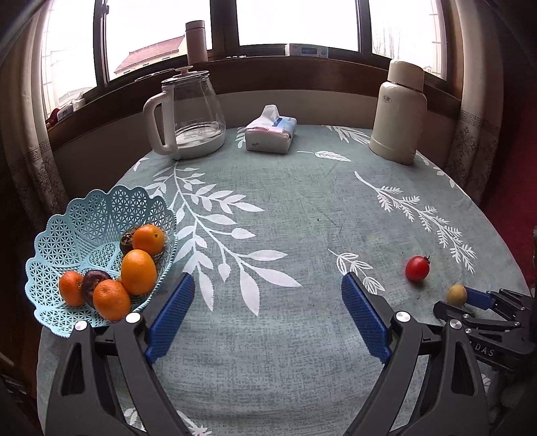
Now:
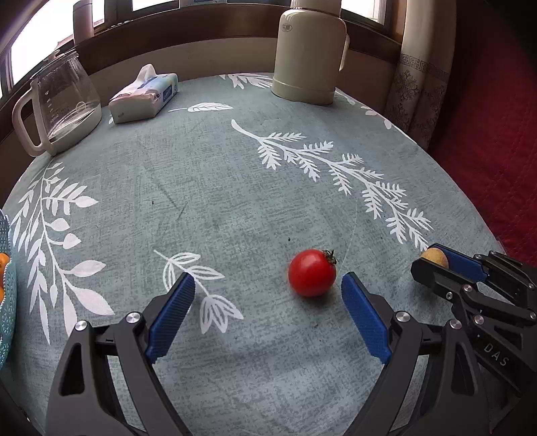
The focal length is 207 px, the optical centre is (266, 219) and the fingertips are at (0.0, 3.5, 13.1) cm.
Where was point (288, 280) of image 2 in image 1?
[405, 273]
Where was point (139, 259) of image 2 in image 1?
[317, 253]
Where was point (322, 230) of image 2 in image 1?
[418, 250]
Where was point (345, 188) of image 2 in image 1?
[428, 228]
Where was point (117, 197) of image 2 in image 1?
[284, 211]
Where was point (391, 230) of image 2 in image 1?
[453, 255]
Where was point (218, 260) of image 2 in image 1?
[368, 258]
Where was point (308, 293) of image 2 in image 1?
[417, 278]
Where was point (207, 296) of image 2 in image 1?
[366, 277]
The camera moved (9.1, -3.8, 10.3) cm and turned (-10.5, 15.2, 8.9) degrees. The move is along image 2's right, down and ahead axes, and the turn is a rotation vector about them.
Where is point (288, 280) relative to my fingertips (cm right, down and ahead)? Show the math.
Match in image 1: (405, 273)
Lens distortion: too large to triangulate
Estimated depth ≈ 12.2 cm
Right of the camera = (x - centre x) · depth / focal length = (288 - 266) · 12.2 / 207 = 1.3 cm
Down from the camera = (y - centre y) · depth / focal length = (280 - 219) · 12.2 / 207 = 3.6 cm
From the fingertips = (right, down, depth) - fingertips = (1.3, 3.6, 12.2) - (0.0, 3.5, 13.1) = (1.3, 0.1, -0.9) cm
Would the fingertips close on that exact spot? yes
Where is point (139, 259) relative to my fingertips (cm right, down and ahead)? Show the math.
Match in image 1: (317, 253)
Lens distortion: too large to triangulate
Estimated depth ≈ 12.9 cm
Right of the camera ≈ -9.3 cm
Down from the camera ≈ 2.9 cm
From the fingertips = (right, down, depth) - fingertips = (-9.3, 2.9, 12.9) - (0.0, 3.5, 13.1) = (-9.3, -0.6, -0.2) cm
Would the fingertips close on that exact spot? no
